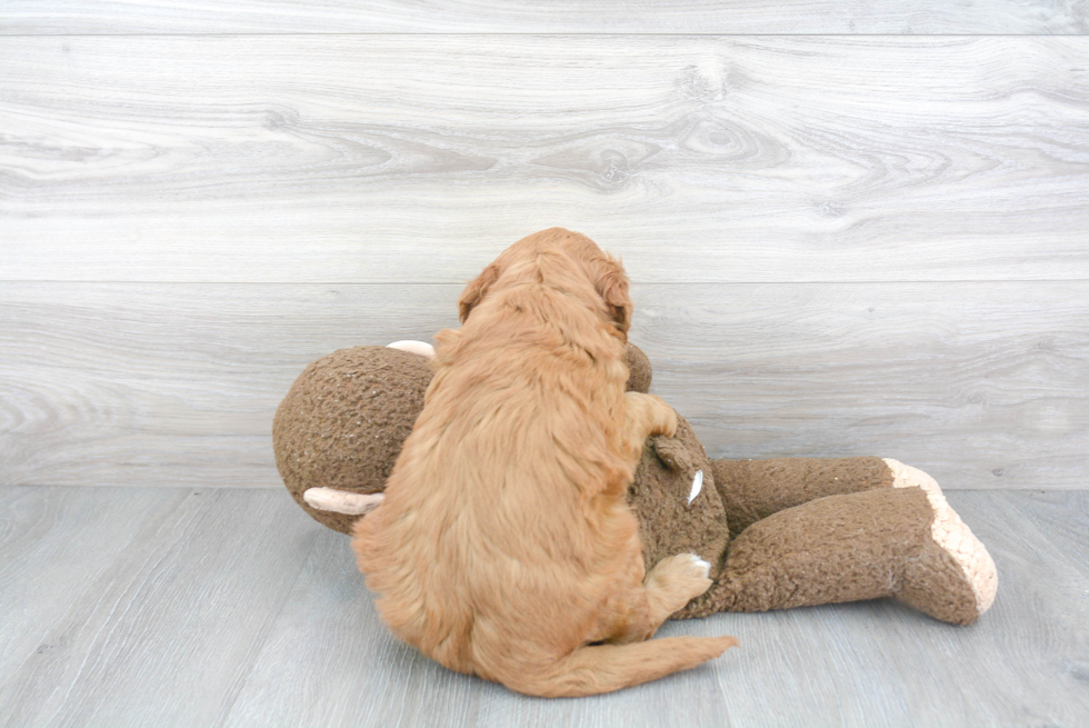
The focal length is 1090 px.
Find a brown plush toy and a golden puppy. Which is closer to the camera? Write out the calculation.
Brown plush toy: pixel (667, 497), depth ≈ 70.3 cm
Golden puppy: pixel (532, 491), depth ≈ 60.9 cm
Compare the depths: 60.9 < 70.3
Answer: golden puppy
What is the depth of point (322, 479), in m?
0.717
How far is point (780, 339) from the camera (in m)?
0.838
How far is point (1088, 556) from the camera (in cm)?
78.0
